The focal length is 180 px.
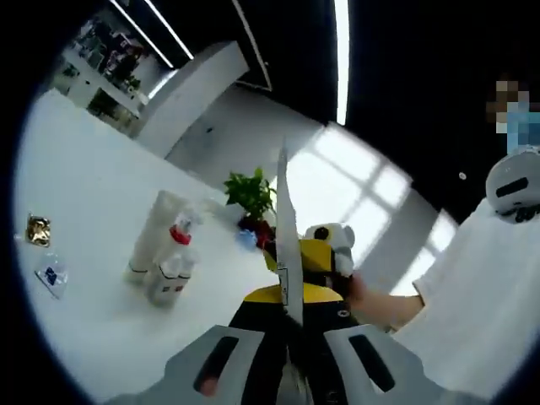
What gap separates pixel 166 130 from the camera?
2072 mm

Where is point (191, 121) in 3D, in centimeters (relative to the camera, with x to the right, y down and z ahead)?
(-154.7, -139.2, 233.3)

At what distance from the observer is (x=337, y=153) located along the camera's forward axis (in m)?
2.499

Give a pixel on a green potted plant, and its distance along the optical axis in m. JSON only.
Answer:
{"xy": [251, 198], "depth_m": 0.999}

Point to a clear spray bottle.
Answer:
(173, 271)

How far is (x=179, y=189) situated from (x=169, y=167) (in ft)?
0.984

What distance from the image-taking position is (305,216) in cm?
237.9

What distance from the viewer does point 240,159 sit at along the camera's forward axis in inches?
104.64

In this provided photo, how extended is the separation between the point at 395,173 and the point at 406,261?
4.296ft

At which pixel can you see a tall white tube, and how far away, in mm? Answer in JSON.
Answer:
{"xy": [153, 231], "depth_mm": 208}

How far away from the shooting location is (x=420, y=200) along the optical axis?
2189 mm

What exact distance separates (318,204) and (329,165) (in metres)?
0.598

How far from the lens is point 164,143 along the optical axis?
7.150 feet

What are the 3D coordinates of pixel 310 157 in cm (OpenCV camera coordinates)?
(34.9, -74.7, 253.4)

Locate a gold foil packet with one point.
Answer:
(38,229)

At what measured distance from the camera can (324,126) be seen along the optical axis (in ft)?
8.590

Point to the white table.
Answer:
(101, 194)

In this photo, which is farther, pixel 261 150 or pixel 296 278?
pixel 261 150

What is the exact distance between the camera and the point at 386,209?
2246 millimetres

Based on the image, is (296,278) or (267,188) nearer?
(296,278)

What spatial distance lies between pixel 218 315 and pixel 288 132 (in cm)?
275.6

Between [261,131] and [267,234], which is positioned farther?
[261,131]
